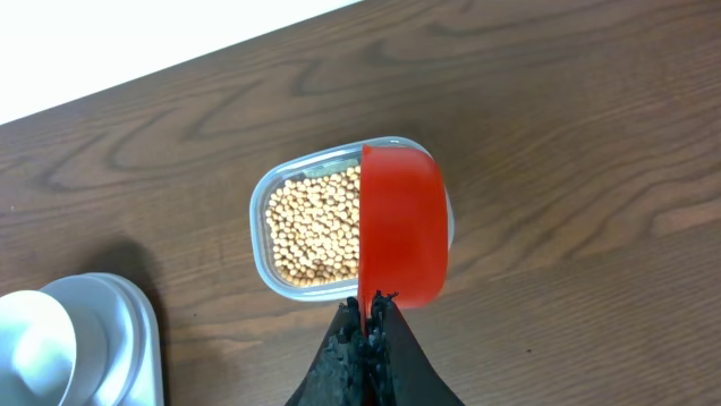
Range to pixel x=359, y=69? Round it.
42 centimeters.
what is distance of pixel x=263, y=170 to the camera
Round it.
40 centimeters.
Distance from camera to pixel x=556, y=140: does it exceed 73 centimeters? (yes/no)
No.
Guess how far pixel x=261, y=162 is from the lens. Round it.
40 centimeters.
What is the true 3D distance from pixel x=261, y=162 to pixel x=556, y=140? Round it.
30 centimeters.
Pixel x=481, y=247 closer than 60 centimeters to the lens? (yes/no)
Yes.
